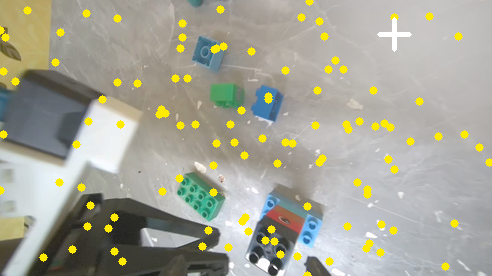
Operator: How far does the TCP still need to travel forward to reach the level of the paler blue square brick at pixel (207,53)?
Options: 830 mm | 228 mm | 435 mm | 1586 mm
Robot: 228 mm
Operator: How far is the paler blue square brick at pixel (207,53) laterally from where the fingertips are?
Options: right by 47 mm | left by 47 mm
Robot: left by 47 mm
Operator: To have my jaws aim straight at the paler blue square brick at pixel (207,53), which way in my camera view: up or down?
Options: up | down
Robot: up
